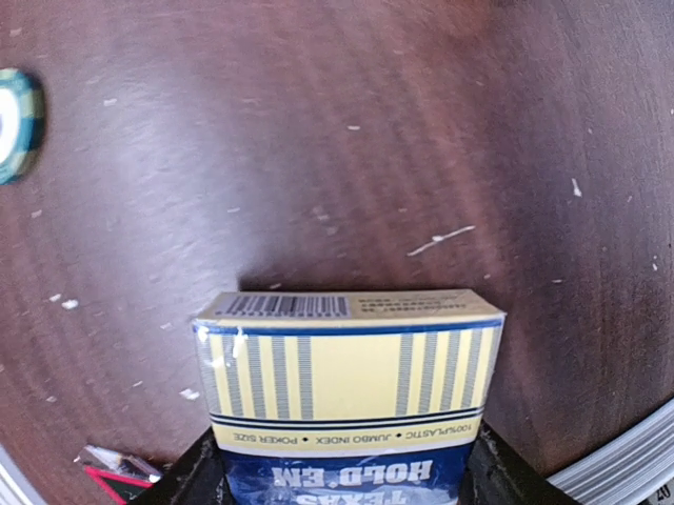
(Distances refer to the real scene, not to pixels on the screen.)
pixel (151, 413) to pixel (162, 71) straight line ... 4.2 inches
pixel (369, 220) depth (from camera) ... 3.5 inches
depth order pixel (394, 39) vs pixel (151, 413) - farther ... pixel (151, 413)
measured depth of pixel (162, 71) ... 3.1 inches
point-to-point distance pixel (115, 126)–pixel (369, 220) ... 3.0 inches
